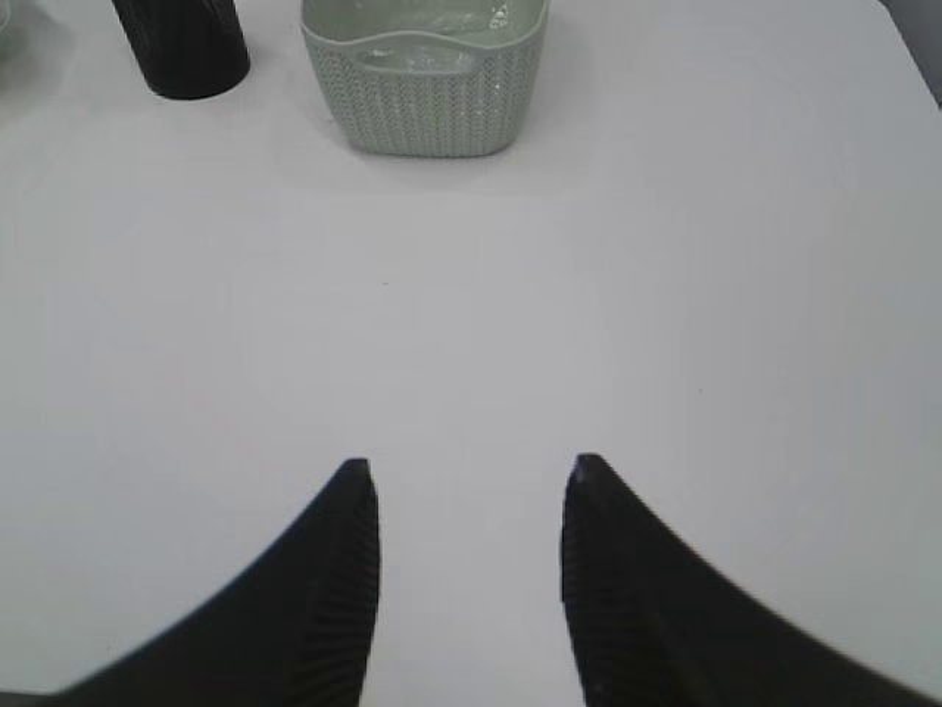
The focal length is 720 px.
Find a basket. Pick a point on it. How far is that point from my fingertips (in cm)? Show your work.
Where the fingertips would meet: pixel (467, 477), depth: about 12.1 cm
Basket: pixel (423, 77), depth: about 42.9 cm
Forward = object depth - fingertip depth = 42.9 - 12.1 = 30.8 cm
Right of the fingertips: about -2.9 cm
Down from the fingertips: about -17.2 cm
Straight-line distance = sqrt(forward^2 + right^2 + down^2) = sqrt(30.8^2 + (-2.9)^2 + (-17.2)^2) = 35.4 cm
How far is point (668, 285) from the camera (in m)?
0.425
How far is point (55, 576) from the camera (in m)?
0.330
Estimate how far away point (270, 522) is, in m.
0.344
